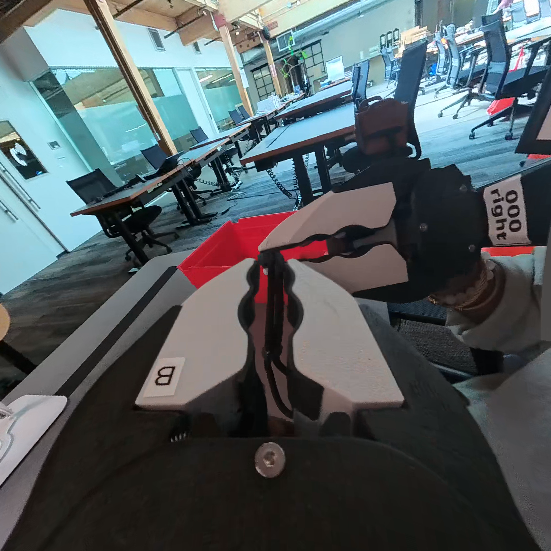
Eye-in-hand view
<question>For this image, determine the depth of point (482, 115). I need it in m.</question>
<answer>Approximately 3.37 m.</answer>
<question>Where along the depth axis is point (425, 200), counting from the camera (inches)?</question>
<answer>Depth: 7 in.</answer>
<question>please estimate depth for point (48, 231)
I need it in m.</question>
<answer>It's 4.25 m away.</answer>
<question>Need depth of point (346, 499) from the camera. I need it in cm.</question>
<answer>Close to 4 cm.</answer>
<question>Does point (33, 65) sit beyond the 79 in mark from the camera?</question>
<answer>yes</answer>
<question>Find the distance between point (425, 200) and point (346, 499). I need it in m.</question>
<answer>Roughly 0.17 m in a straight line.</answer>
